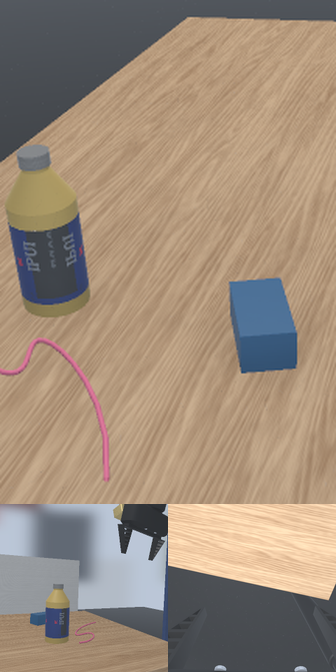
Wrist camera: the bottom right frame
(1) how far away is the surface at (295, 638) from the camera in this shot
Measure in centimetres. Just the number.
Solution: 122
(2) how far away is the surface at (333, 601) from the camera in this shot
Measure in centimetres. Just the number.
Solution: 107
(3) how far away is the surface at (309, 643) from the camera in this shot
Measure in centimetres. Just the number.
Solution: 122
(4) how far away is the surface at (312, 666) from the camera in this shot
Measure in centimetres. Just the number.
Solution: 131
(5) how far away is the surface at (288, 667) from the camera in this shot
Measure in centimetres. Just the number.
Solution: 135
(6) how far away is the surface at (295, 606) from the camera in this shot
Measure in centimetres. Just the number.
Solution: 112
